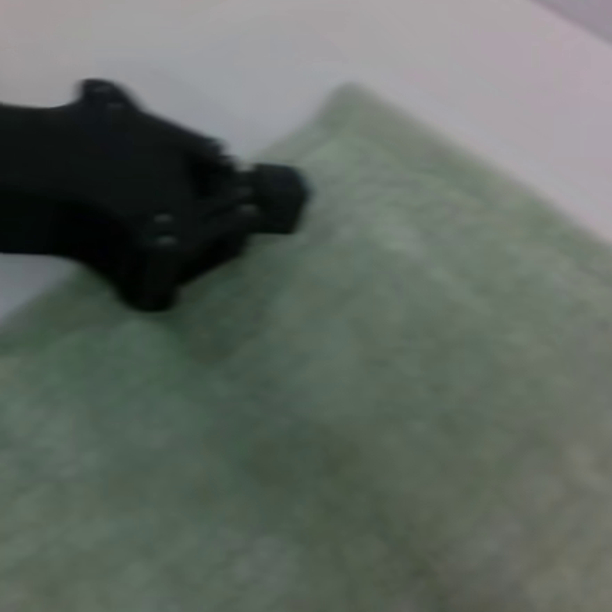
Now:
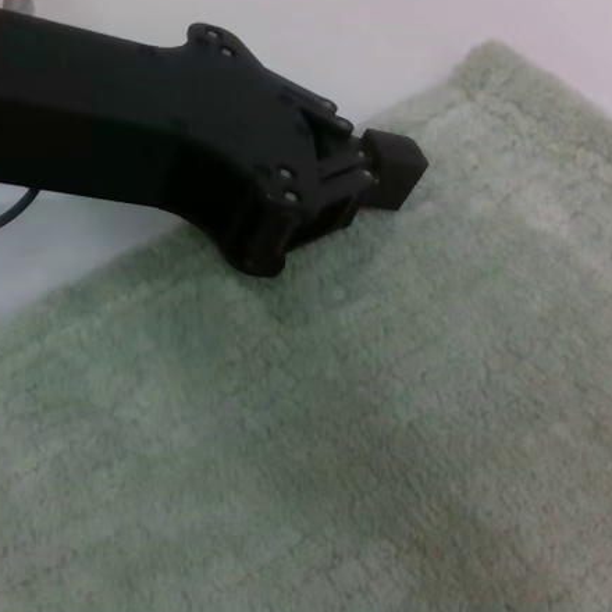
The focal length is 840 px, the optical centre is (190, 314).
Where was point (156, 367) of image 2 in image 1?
[69, 399]
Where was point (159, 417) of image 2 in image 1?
[73, 444]
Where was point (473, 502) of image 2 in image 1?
[346, 493]
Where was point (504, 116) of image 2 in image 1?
[364, 150]
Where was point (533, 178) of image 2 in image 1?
[390, 205]
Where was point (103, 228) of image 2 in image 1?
[15, 275]
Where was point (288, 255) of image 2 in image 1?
[181, 288]
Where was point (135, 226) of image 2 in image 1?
[44, 271]
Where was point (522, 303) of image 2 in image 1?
[383, 317]
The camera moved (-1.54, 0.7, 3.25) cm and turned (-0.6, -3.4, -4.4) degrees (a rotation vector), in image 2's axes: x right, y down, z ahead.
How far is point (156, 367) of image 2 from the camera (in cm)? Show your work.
Match in image 1: (69, 399)
Lens distortion: small
With the camera's turn undone = (69, 399) rotated by (0.6, 3.4, 4.4) degrees = (114, 382)
Disparity in x = 114 - 156 = -42 px
Pixels from centre = 114 - 190 = -76 px
Depth = (focal length * move right - pixels from centre * move ahead) / disparity = (840 * (-1.54) - (-76) * 3.25) / (-42) = (-1293.6 - (-247)) / (-42) = -1046.6 / (-42) = 24.9 cm
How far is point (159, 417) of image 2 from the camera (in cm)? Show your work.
Match in image 1: (73, 444)
Lens distortion: small
With the camera's turn undone = (73, 444) rotated by (0.6, 3.4, 4.4) degrees = (114, 427)
Disparity in x = 114 - 159 = -45 px
Pixels from centre = 114 - 190 = -76 px
Depth = (focal length * move right - pixels from centre * move ahead) / disparity = (840 * (-1.54) - (-76) * 3.25) / (-45) = (-1293.6 - (-247)) / (-45) = -1046.6 / (-45) = 23.3 cm
